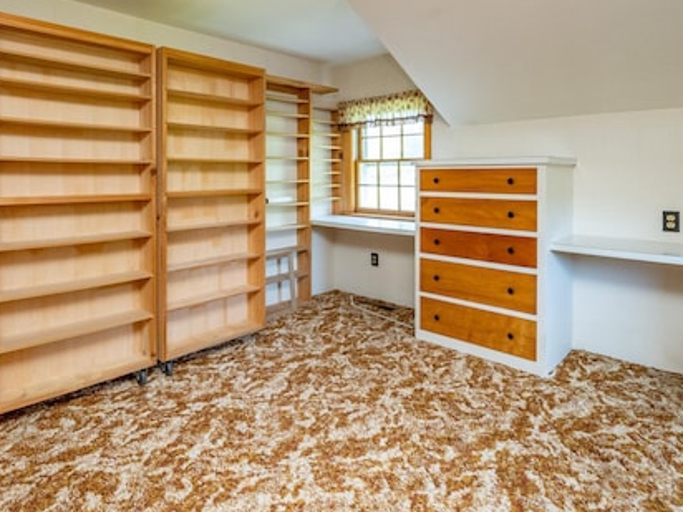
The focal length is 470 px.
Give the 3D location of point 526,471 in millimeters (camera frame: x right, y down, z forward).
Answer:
(731, 868, 2087)

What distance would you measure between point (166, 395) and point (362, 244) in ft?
8.31

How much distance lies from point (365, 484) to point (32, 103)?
2.46 m

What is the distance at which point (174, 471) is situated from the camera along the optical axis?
1926mm

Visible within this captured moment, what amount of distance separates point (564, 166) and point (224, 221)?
2240 mm

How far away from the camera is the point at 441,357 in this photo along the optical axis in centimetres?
326

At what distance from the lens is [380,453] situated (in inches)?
84.4

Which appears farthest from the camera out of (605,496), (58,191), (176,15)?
(176,15)

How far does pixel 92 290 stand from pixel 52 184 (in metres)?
0.66

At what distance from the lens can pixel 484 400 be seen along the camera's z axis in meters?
2.70

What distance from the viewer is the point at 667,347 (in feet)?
10.4

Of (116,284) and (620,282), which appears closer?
(116,284)

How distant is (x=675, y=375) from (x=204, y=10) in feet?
12.1

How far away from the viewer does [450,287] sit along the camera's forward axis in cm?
336

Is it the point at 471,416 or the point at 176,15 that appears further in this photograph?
the point at 176,15

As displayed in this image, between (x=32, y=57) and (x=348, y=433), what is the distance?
7.90 ft

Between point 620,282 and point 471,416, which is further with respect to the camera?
point 620,282

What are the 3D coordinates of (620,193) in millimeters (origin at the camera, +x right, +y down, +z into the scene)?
(1742, -412, 3219)

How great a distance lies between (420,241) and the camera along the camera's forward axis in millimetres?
3470

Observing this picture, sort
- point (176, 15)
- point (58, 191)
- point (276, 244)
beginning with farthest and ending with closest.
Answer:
point (276, 244) > point (176, 15) > point (58, 191)

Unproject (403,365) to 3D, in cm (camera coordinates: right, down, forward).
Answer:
(37, 68, 310)

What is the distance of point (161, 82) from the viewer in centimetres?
260

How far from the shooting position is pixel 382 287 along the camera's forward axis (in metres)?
4.56
